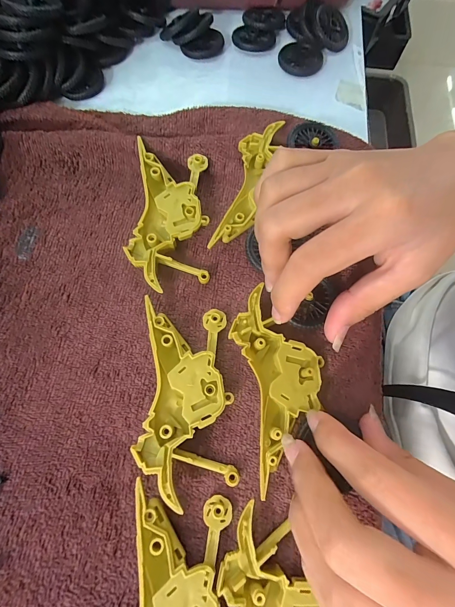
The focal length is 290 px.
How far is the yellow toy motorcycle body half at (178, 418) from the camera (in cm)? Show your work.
Edge pixels: (165, 315), (178, 514)
Physical span ≈ 11.0 cm
Span in pixels = √((178 − 165)² + (514 − 315)²) = 199 px
Depth = focal length × physical span ÷ span in pixels = 290 × 11.0 ÷ 199 = 16.0 cm
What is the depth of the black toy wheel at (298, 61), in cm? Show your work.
Edge pixels: (277, 59), (323, 59)
Physical span ≈ 4.0 cm
Span in pixels = 323 − 277 = 46 px
Depth = focal length × physical span ÷ span in pixels = 290 × 4.0 ÷ 46 = 25.2 cm
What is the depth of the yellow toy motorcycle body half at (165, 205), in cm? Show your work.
Edge pixels: (154, 155), (154, 290)
Physical span ≈ 9.0 cm
Span in pixels = 290 − 155 = 135 px
Depth = focal length × physical span ÷ span in pixels = 290 × 9.0 ÷ 135 = 19.3 cm
